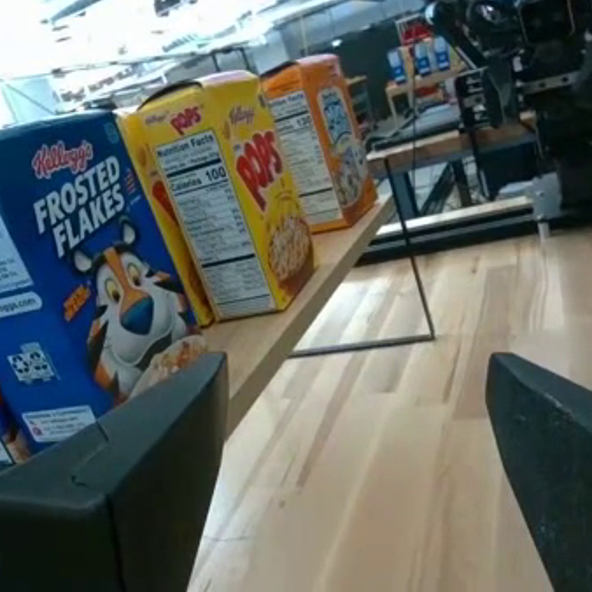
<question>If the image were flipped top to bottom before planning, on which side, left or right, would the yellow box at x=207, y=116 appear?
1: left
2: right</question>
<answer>1</answer>
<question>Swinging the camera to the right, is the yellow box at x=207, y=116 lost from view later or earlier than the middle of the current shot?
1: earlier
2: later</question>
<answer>1</answer>
